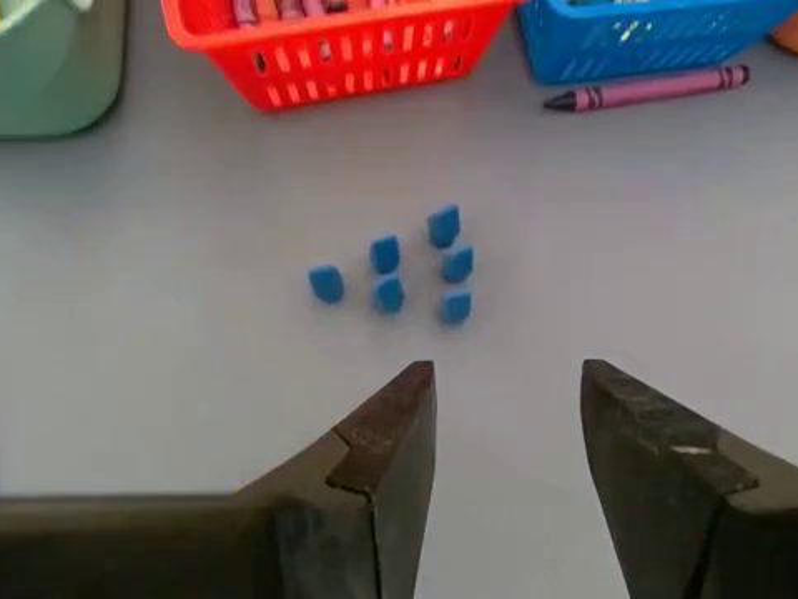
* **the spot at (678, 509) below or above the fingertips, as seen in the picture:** Below.
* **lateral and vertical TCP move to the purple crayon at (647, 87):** Right: 65 millimetres and up: 60 millimetres.
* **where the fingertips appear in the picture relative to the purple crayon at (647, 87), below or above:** Below.
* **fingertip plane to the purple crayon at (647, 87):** 144 millimetres.
